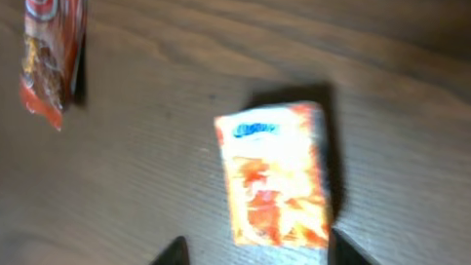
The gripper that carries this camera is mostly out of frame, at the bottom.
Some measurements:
the box located at (275, 176) approach depth from fingertips:
71 mm
the box located at (275, 176) left or right of hand:
right
